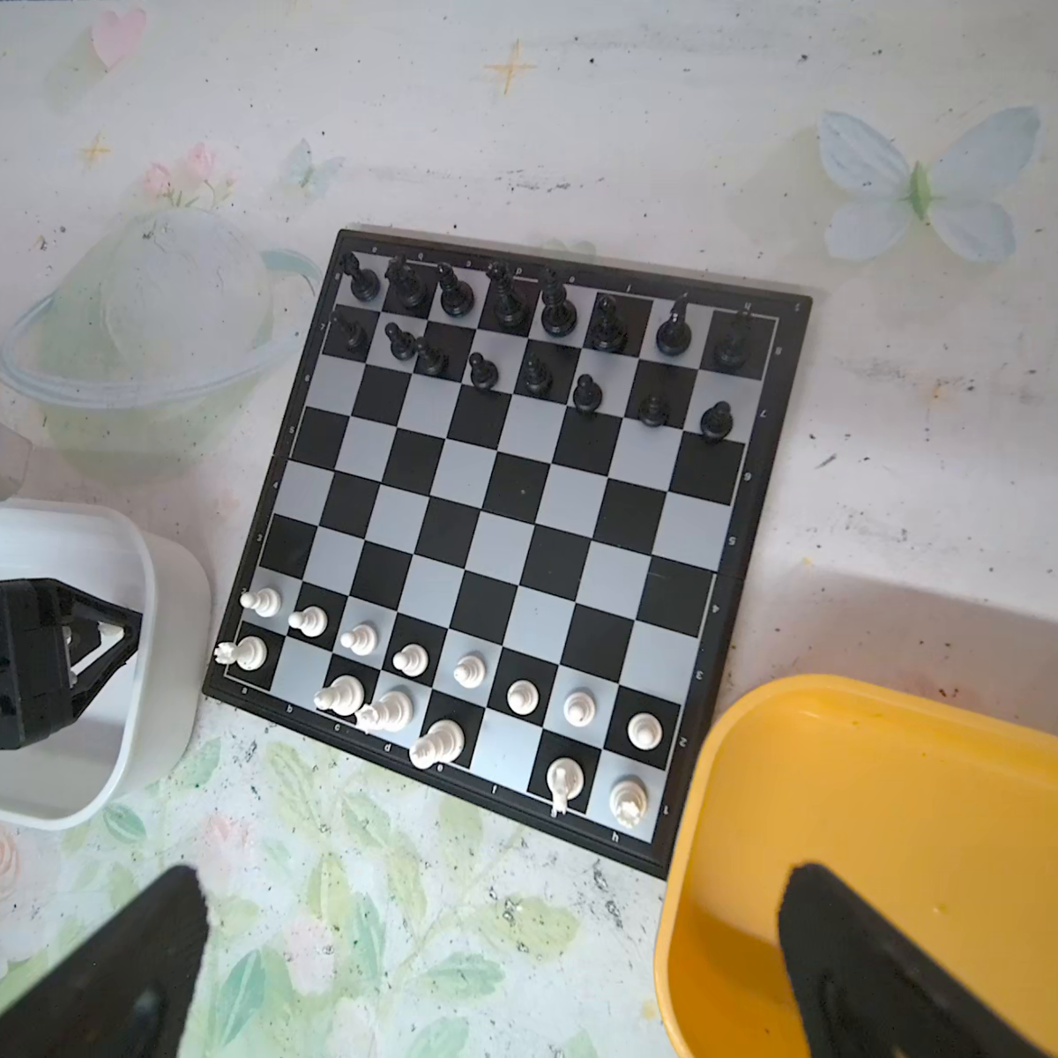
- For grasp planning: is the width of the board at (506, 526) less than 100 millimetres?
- no
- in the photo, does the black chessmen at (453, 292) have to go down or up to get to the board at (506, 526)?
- down
